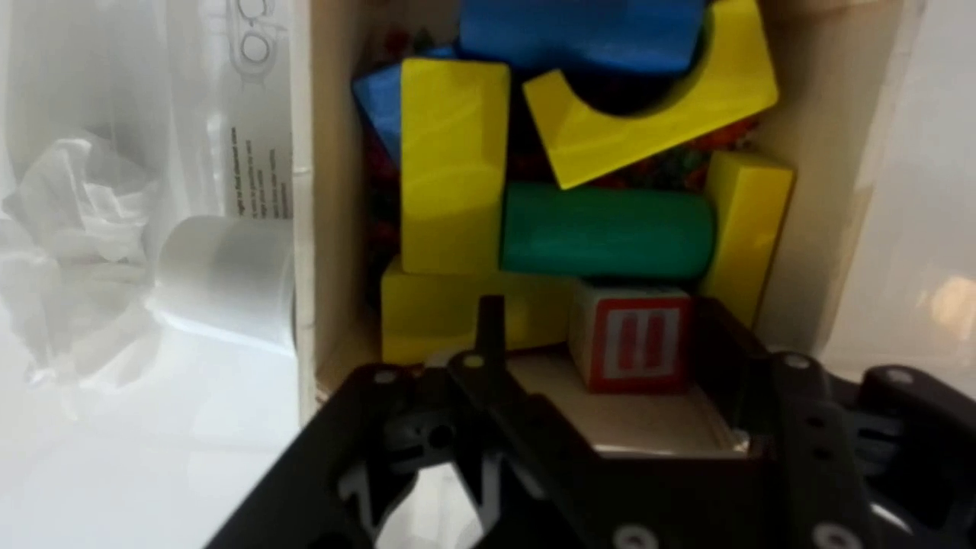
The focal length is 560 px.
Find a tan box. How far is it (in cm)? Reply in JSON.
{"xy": [304, 252], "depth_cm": 13.1}
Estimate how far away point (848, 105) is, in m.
0.138
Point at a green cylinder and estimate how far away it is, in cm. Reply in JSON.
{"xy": [608, 232], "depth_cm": 15.6}
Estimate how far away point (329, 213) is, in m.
0.139
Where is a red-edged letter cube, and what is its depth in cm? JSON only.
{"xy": [639, 343], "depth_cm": 15.7}
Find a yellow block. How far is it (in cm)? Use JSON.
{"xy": [455, 168], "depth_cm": 14.9}
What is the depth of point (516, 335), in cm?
17.0
